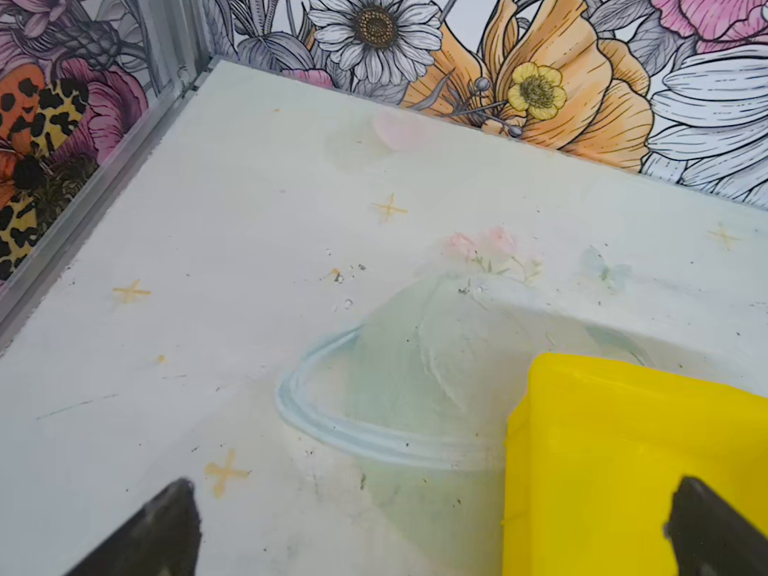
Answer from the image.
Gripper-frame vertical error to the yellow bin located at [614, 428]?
You'd move 15.8 cm down.

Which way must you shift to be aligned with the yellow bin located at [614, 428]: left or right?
I'd say right.

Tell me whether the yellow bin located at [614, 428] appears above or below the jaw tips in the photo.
In the photo, the yellow bin located at [614, 428] is above the jaw tips.

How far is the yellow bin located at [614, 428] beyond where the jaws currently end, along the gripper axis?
That'd be 16.6 cm.

